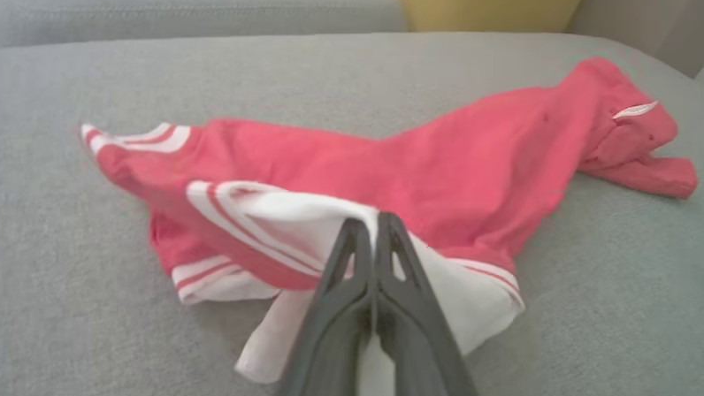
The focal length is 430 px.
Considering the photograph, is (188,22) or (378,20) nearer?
(188,22)

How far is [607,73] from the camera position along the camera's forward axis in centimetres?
34.7

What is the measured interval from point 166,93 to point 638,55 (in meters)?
0.660

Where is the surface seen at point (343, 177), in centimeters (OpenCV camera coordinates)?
(-0.4, -1.1, 22.4)

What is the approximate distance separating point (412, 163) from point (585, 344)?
0.137m

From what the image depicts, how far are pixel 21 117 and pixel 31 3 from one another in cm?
28.8

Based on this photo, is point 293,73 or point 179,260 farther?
point 293,73

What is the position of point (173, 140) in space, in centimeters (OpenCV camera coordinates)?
(-9.4, -3.1, 23.3)

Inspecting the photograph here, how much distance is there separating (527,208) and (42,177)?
0.885 ft

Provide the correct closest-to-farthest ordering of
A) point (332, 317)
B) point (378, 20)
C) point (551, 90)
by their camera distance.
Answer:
point (332, 317) < point (551, 90) < point (378, 20)

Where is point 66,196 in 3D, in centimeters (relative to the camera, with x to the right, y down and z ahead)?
(-15.1, -0.1, 23.3)

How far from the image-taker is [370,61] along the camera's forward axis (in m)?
0.405

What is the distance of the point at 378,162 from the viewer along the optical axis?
23.5cm

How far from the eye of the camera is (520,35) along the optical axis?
562 millimetres

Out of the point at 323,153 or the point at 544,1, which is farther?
the point at 544,1

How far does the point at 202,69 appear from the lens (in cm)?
34.9

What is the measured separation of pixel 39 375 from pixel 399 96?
29.1 cm

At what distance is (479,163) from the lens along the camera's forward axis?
0.245 m

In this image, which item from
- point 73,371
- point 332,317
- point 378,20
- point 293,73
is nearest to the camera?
point 332,317

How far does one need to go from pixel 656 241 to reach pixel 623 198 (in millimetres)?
40

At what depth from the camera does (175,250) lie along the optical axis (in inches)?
7.51

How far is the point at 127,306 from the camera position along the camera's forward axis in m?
0.198

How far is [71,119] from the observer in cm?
27.8
